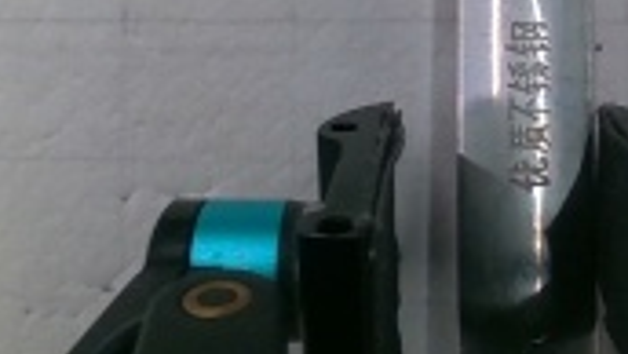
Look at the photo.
Question: Can you tell how far the shaft seen at (527, 151) is from the camera, in millimeters? A rough figure will do. Reply in plain English.
Answer: I'd estimate 83 millimeters.

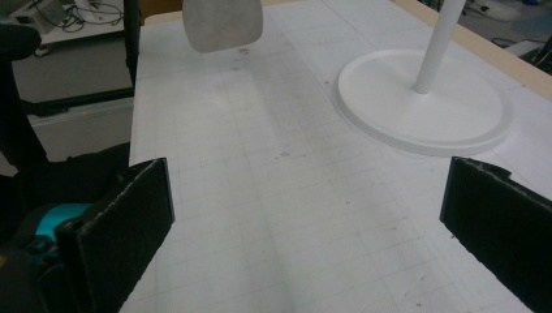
Question: Can you tell how far the surface at (358, 13) is from the camera, in millimeters? A rough figure will do. Reply in plain English.
Answer: I'd estimate 545 millimeters.

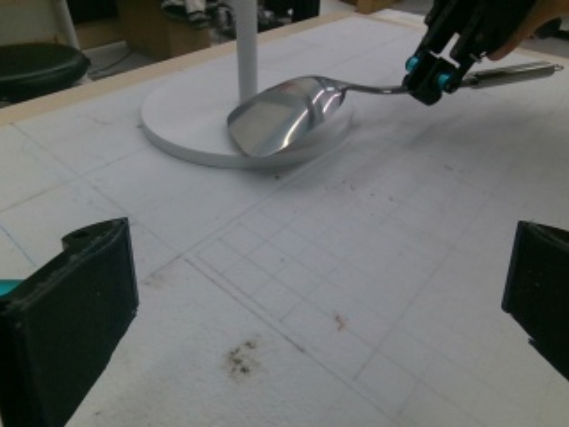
Question: Can you tell how far the spoon seen at (287, 111) is from the camera, in millimeters? A rough figure will do. Reply in plain English.
Answer: I'd estimate 307 millimeters.

